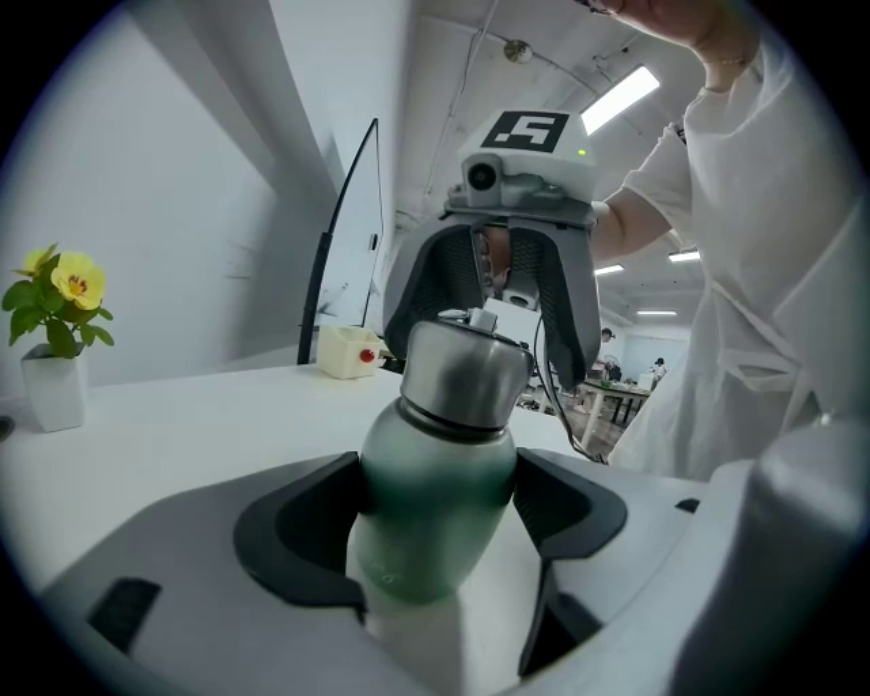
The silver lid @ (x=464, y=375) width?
About 5.0 cm
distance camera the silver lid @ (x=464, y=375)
About 7.7 cm
